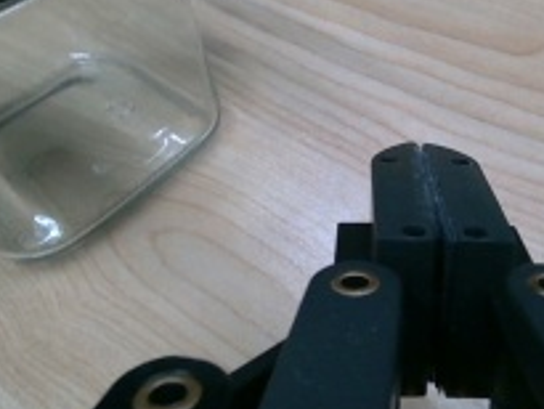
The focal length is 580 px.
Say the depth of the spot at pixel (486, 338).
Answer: 77 millimetres
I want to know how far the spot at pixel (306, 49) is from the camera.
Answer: 203 millimetres
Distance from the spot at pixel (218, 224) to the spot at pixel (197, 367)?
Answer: 100 millimetres
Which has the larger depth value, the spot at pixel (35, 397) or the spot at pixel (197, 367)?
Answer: the spot at pixel (35, 397)
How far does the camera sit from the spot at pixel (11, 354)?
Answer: 150 millimetres
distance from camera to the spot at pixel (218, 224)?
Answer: 163 millimetres
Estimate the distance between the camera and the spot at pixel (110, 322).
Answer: 151 millimetres
